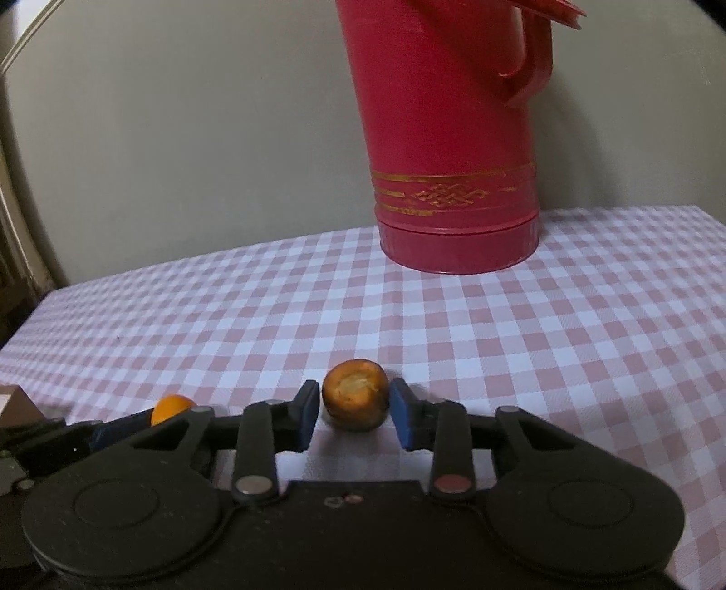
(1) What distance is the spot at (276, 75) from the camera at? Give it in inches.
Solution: about 12.0 inches
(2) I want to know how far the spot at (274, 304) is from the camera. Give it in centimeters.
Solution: about 26.9 centimeters
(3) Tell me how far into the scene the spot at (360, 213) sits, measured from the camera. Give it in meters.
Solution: about 0.388 meters
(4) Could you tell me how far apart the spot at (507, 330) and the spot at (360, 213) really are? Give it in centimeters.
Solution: about 24.7 centimeters
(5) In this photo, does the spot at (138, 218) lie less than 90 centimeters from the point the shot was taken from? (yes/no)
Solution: yes
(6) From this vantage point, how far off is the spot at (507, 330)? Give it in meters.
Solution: about 0.192 meters
